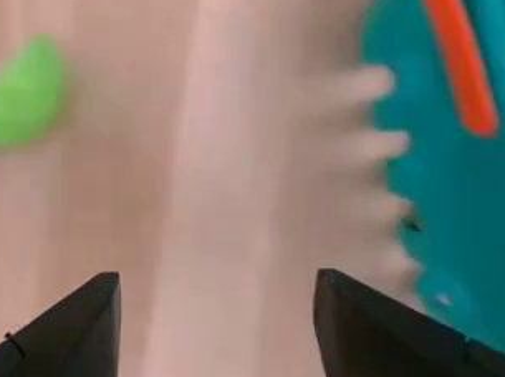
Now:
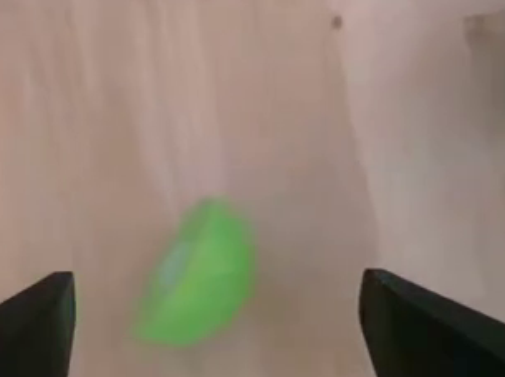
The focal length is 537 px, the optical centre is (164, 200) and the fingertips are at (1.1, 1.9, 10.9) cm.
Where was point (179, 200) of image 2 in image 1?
[25, 30]
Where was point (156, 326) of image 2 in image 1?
out of view
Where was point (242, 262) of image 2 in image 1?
[51, 86]
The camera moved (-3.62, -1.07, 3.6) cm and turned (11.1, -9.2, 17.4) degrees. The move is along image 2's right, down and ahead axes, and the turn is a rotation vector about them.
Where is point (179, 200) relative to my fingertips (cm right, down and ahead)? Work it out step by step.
Same point in image 1: (25, 30)
Lens distortion: small
Without the rotation = (25, 30) rotated by (-11.1, 9.2, -17.4) degrees = (90, 174)
Parallax in x = 90 − 179 = -89 px
Pixels from centre = 90 − 164 = -74 px
Depth = (focal length × move right − pixels from centre × move ahead) / parallax = (537 × (-3.62) − (-74) × 3.6) / (-89) = (-1943.94 − (-266.4)) / (-89) = -1677.54 / (-89) = 18.8 cm
Right of the camera = (x − centre x) × depth / focal length = (179 − 164) × 18.8 / 537 = 0.5 cm
Down from the camera = (y − centre y) × depth / focal length = (200 − 200) × 18.8 / 537 = 0.0 cm
From the fingertips = (right, down, depth) − fingertips = (0.5, 0.0, 18.8) − (1.1, 1.9, 10.9) = (-0.6, -1.9, 7.9) cm
Between the fingers? no
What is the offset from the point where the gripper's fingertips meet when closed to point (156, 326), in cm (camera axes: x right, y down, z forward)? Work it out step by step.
Same point in image 1: out of view, so can't triangulate
Depth by eye ≈ 15.9 cm
Right of the camera = (x − centre x) × depth / focal length = (156 − 164) × 15.9 / 537 = -0.2 cm
Down from the camera = (y − centre y) × depth / focal length = (326 − 200) × 15.9 / 537 = 3.7 cm
From the fingertips = (right, down, depth) − fingertips = (-0.2, 3.7, 15.9) − (1.1, 1.9, 10.9) = (-1.3, 1.8, 5.0) cm
Between the fingers? no
